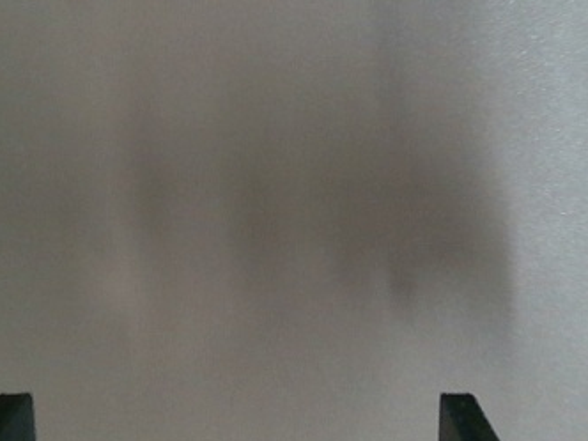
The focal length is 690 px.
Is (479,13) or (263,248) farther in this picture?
(263,248)

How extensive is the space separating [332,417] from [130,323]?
7.3 centimetres

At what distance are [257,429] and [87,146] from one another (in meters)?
0.108

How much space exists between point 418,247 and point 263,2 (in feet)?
0.285

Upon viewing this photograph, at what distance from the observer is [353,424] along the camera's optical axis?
0.225 metres

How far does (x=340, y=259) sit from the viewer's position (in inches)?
8.42

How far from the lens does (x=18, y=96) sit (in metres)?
0.223

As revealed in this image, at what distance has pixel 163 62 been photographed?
0.210 meters

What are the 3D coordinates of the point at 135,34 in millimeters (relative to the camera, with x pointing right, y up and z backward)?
(-50, 59, -210)

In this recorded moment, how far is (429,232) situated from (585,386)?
2.51 inches

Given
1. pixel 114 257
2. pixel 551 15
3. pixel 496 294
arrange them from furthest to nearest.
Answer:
pixel 114 257 > pixel 496 294 > pixel 551 15

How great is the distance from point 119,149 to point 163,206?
0.023 meters

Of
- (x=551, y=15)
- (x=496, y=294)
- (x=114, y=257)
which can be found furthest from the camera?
(x=114, y=257)

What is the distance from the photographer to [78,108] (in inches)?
8.64

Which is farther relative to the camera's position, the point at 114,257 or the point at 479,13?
the point at 114,257

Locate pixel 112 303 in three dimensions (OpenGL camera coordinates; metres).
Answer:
(-0.061, -0.027, -0.232)

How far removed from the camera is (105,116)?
218mm

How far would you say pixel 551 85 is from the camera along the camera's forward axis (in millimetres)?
190

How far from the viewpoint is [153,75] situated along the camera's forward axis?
21.2 cm

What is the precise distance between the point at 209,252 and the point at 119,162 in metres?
0.041

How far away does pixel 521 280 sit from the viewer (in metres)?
0.205

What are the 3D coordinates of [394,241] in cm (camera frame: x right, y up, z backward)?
(3.0, -0.6, -20.9)

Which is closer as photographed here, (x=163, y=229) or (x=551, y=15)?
(x=551, y=15)
